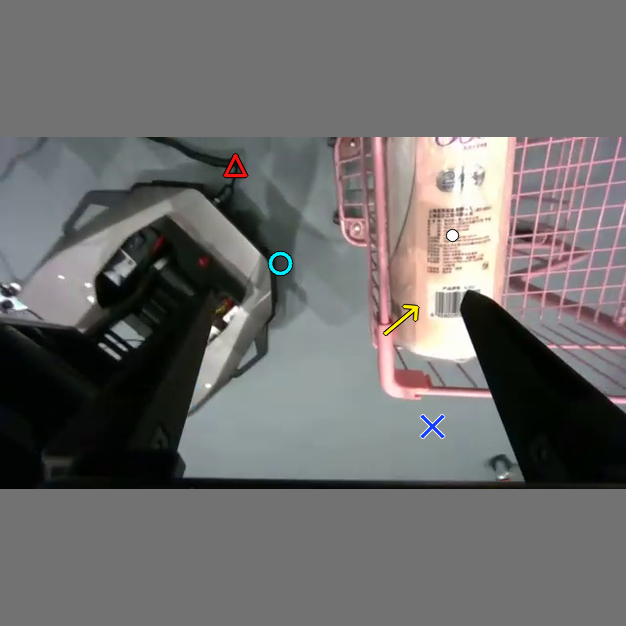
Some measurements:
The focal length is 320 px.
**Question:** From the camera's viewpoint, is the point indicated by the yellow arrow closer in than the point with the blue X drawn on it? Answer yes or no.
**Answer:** Yes

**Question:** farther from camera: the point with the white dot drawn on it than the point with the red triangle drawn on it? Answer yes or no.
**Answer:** No

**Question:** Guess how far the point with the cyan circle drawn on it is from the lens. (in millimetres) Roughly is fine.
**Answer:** Approx. 968 mm

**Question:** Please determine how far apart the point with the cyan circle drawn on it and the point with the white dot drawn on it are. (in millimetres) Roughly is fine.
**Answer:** Approx. 800 mm

